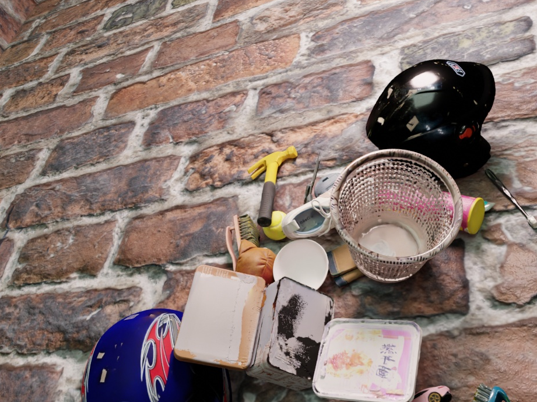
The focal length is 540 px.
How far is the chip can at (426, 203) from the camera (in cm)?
108.5
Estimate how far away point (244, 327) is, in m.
0.91
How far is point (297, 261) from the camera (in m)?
1.07
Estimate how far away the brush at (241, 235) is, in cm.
122.1
